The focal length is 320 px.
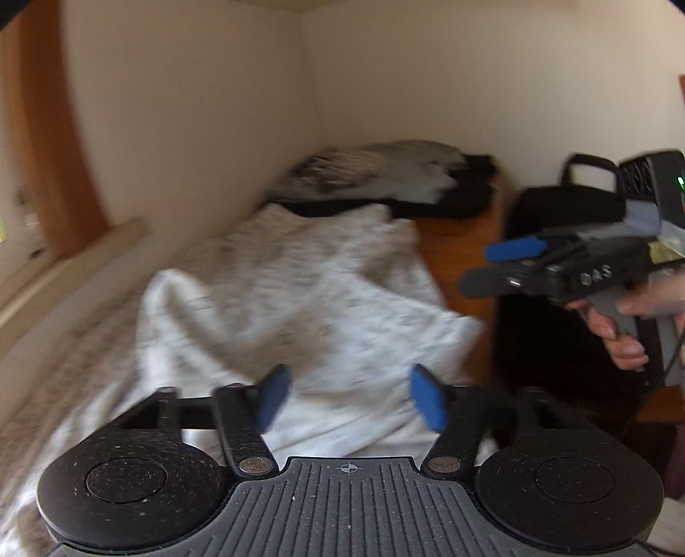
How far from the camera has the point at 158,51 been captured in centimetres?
30.4

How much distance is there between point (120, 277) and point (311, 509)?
0.41 meters

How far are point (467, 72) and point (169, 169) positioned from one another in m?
0.59

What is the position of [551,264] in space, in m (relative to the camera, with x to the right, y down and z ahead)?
(0.115, -0.015, 0.157)

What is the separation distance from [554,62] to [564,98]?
8.1 centimetres

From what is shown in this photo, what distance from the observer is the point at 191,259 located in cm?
41.7

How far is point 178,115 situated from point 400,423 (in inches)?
18.91

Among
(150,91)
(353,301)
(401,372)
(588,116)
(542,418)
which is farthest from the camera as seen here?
(588,116)

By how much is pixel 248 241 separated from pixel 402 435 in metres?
0.37

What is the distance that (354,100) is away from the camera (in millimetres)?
653

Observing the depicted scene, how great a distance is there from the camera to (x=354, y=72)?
61.2 cm

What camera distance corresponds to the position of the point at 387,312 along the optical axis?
0.26 m

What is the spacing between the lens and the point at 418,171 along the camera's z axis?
49.9cm

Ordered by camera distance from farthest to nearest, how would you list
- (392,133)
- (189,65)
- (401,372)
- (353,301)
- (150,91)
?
(392,133) → (189,65) → (150,91) → (353,301) → (401,372)

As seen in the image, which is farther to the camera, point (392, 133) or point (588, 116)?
point (392, 133)

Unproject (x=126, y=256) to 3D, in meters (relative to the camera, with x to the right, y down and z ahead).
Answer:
(-0.290, -0.045, 0.342)

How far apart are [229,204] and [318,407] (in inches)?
16.38

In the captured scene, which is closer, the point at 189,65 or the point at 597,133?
the point at 189,65

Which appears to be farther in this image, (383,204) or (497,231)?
(383,204)

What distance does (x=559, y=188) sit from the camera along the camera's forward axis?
55.6cm

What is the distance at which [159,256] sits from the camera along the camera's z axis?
391 mm

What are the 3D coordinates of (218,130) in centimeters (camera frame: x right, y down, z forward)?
(-21.3, -26.2, 44.5)

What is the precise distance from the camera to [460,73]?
52.2cm
